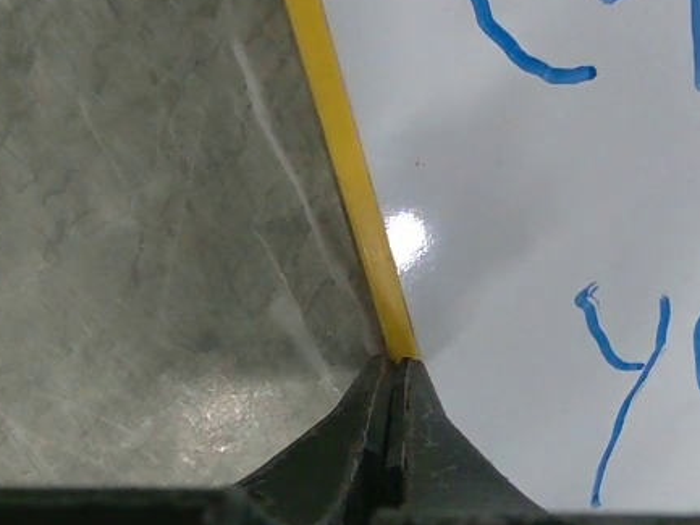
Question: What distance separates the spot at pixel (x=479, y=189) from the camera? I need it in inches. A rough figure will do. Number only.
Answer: 6

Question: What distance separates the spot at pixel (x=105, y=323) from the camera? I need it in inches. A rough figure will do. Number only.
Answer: 6

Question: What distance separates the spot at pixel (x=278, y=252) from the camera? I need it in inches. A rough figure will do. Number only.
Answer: 6

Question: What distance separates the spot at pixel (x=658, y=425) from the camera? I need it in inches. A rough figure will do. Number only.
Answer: 7

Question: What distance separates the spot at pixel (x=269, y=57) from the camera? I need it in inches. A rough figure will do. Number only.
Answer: 5

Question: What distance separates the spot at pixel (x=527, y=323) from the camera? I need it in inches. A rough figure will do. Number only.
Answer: 6

